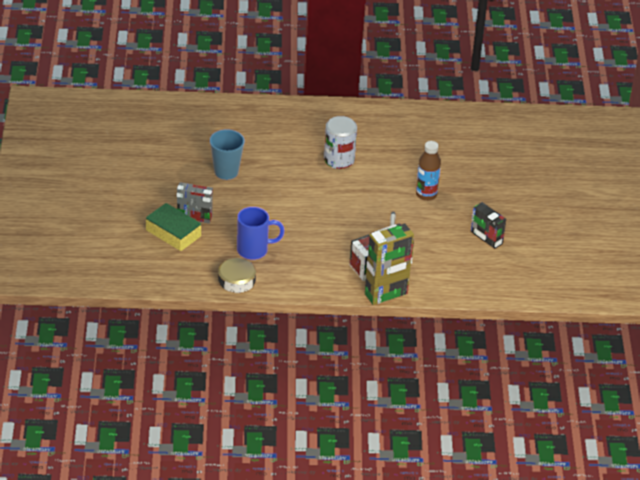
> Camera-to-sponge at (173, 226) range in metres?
4.96 m or so.
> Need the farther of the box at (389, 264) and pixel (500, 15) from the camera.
Pixel (500, 15) is the farther one.
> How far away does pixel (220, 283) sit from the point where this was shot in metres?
It's 4.87 m away.
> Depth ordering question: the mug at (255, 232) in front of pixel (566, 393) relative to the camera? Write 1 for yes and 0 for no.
1
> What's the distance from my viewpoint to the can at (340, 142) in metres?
Looks like 5.14 m.
